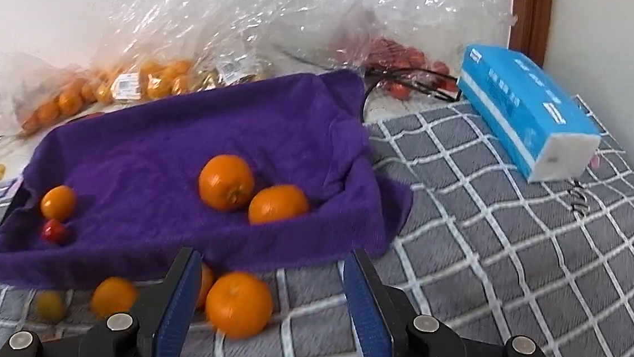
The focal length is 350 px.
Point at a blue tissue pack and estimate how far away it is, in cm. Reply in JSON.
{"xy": [550, 139], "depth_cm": 20.5}
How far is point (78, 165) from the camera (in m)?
0.353
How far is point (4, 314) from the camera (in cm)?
20.9
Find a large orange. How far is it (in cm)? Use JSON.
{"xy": [239, 299], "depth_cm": 18.7}
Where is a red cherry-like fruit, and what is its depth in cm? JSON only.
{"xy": [56, 233], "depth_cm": 25.3}
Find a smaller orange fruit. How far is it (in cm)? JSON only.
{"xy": [276, 203], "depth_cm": 22.8}
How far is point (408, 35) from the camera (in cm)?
40.9
